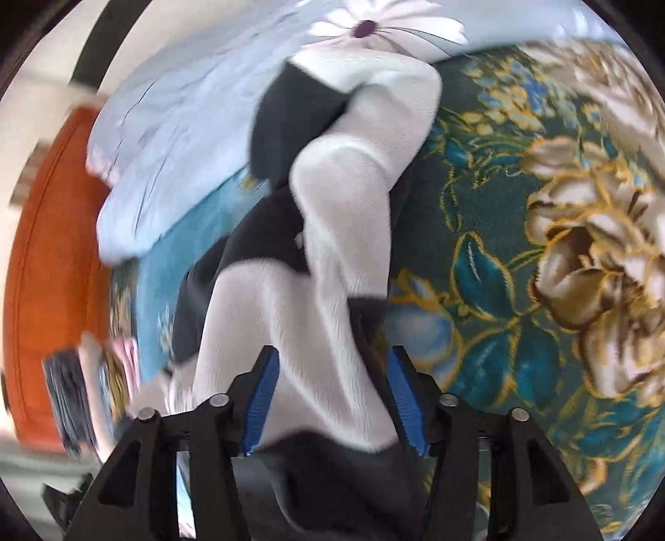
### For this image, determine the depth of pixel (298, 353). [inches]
Approx. 5.5 in

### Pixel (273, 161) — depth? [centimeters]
Approx. 18.2 cm

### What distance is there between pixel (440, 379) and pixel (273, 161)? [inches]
Approx. 7.9 in

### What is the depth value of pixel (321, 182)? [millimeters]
Approx. 146 mm

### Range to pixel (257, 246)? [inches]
Approx. 6.5 in

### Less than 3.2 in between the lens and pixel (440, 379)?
Nope

